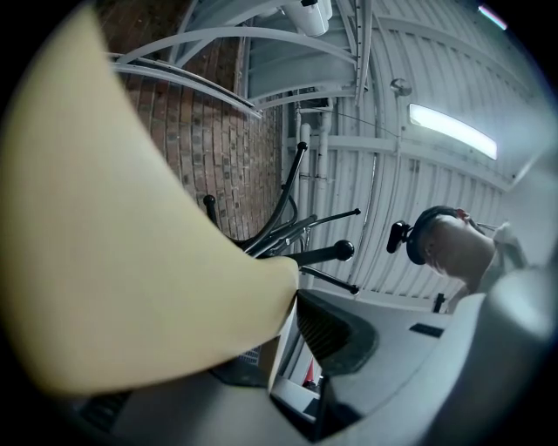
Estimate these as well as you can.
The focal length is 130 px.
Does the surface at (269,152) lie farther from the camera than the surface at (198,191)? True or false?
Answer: true
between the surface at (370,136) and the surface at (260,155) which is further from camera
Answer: The surface at (370,136) is further.
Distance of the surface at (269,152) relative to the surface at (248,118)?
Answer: approx 35.1 centimetres
